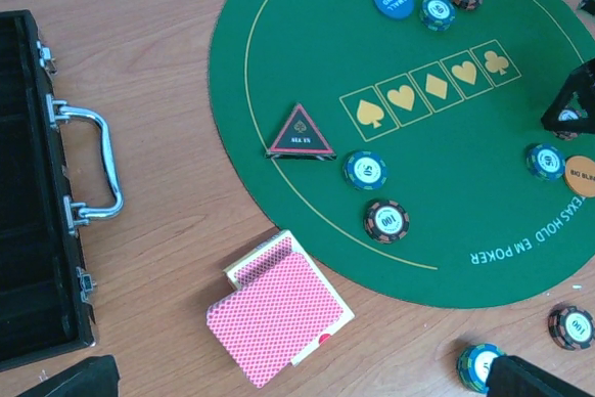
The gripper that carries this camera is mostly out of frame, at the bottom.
For the fingertips, which is closer: the red-backed card deck at pixel (266,322) or the black case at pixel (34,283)? Answer: The red-backed card deck is nearest.
